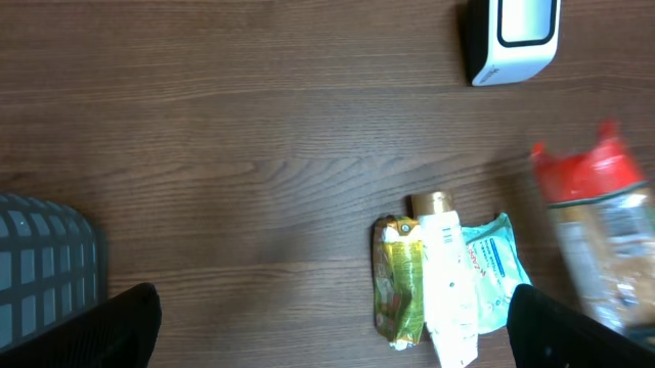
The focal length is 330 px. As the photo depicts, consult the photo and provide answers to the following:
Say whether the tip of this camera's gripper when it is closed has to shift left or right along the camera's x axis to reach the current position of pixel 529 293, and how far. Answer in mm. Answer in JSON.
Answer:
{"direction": "right", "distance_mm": 53}

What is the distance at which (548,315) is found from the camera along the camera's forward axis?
0.08 m

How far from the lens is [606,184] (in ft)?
1.01

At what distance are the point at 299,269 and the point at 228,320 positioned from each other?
100 millimetres

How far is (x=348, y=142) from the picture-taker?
420 millimetres

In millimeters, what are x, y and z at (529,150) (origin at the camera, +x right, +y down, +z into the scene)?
(270, -46, 444)

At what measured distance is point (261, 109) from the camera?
41.4cm

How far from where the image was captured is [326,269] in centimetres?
40.3

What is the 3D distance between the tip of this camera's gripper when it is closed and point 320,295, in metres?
0.32

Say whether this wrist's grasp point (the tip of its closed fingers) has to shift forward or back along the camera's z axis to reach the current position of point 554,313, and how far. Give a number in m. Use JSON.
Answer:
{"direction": "back", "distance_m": 0.019}

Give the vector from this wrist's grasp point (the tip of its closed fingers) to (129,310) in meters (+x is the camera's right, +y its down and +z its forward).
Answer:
(-0.048, -0.003, -0.014)

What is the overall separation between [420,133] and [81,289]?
40.7cm

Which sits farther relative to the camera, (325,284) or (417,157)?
(417,157)

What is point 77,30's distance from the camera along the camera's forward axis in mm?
401

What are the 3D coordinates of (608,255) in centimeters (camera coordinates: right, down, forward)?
(26.6, 6.7, 31.3)

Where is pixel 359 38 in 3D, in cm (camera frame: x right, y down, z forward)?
(4.0, -19.3, 43.5)

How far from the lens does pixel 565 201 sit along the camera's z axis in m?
0.33

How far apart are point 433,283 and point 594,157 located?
20.4 cm

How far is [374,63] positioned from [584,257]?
0.32 m

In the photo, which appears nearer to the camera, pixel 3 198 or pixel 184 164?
pixel 3 198

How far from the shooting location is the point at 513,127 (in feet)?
1.46

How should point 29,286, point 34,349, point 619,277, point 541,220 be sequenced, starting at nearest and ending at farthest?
point 34,349 → point 29,286 → point 619,277 → point 541,220

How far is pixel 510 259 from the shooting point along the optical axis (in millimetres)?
397

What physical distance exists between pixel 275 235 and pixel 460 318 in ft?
0.77

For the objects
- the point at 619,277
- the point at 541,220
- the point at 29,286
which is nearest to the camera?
the point at 29,286

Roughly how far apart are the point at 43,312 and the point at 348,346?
29.8 centimetres
